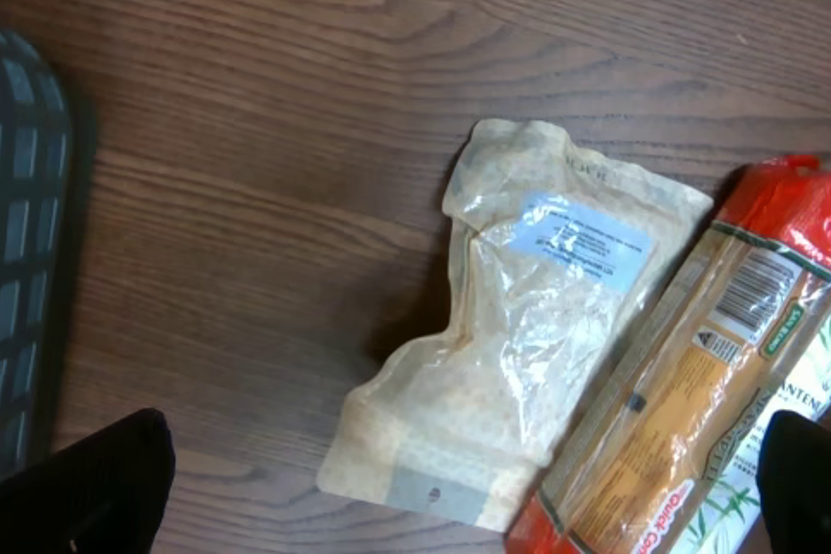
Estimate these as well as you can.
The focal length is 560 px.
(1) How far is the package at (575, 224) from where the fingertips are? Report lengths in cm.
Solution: 20.3
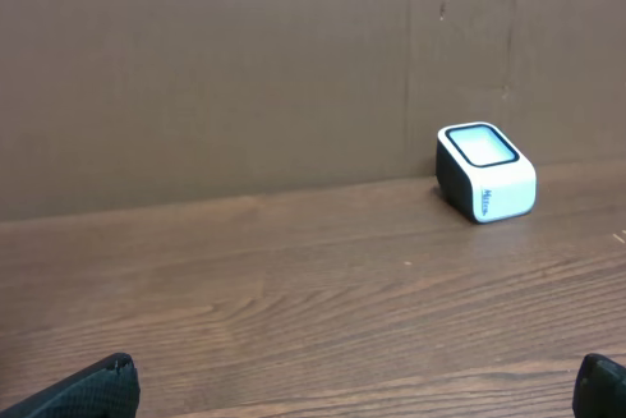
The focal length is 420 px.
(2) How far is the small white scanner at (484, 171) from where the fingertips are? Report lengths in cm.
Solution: 43.5
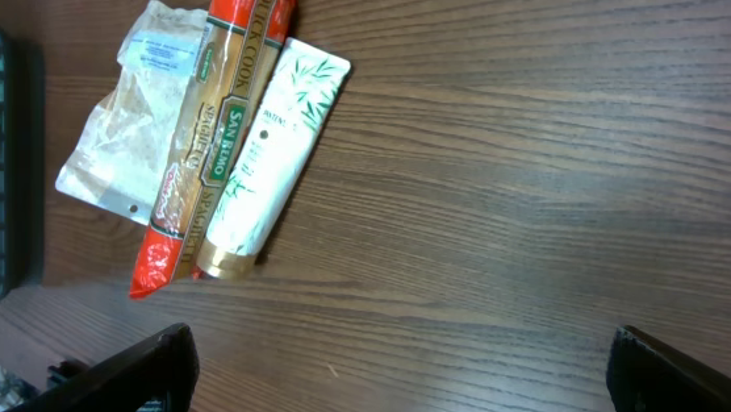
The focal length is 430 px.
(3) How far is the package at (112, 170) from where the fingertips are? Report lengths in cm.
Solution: 44.9
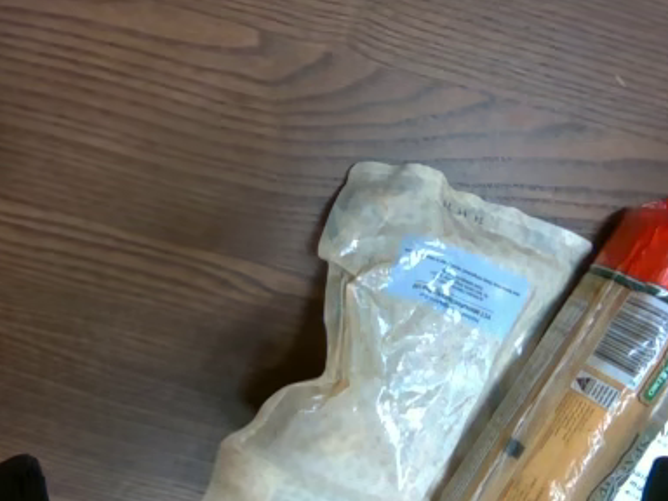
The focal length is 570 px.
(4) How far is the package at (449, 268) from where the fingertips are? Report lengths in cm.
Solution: 20.2
